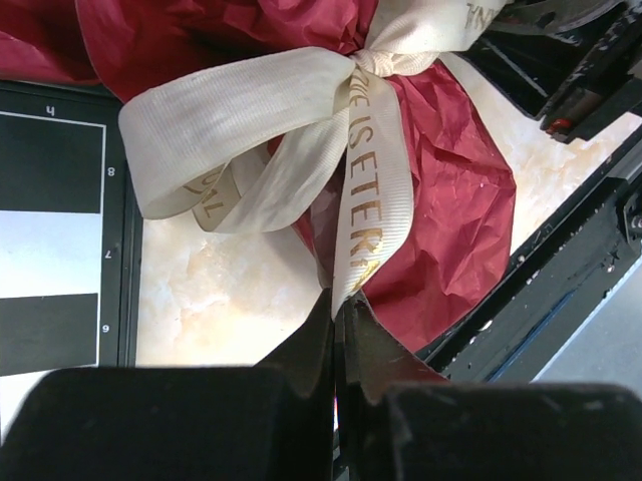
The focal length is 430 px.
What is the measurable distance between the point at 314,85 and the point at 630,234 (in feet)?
1.45

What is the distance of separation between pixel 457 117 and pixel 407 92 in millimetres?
33

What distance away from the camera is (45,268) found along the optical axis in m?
0.18

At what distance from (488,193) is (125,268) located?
18.6 cm

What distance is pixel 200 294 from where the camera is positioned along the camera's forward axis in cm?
23.7

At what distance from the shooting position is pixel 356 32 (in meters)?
0.15

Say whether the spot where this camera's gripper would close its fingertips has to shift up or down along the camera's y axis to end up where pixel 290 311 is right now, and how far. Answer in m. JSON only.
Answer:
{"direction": "down", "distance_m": 0.024}

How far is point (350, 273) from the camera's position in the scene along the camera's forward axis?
121 millimetres

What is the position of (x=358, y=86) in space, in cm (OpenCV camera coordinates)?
(1.2, -5.0, 14.1)

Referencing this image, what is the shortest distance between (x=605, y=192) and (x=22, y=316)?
1.517 ft

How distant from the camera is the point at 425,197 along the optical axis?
0.706 feet

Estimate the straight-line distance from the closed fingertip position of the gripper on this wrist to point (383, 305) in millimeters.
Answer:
78

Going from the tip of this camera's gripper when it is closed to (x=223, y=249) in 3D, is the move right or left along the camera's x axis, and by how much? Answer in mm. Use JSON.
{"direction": "left", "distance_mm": 60}

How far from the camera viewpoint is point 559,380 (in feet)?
0.11

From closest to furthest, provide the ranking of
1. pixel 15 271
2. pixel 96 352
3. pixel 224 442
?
pixel 224 442, pixel 15 271, pixel 96 352

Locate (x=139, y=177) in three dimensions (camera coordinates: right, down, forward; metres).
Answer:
(-0.051, -0.018, 0.124)

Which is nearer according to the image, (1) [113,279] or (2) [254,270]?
(1) [113,279]

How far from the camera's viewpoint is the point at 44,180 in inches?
6.65

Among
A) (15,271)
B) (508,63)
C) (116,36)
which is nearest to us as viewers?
(116,36)

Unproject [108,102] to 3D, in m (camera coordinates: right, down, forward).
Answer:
(-0.082, -0.053, 0.171)

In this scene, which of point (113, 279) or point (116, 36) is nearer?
point (116, 36)

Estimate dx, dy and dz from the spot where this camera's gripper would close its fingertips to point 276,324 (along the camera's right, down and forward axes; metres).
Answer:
(-0.035, 0.032, 0.118)

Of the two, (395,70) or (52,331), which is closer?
(395,70)

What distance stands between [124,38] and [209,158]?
0.211 feet

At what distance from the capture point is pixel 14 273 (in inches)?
6.84

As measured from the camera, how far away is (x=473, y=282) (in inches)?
9.70

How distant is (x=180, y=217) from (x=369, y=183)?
0.404 feet
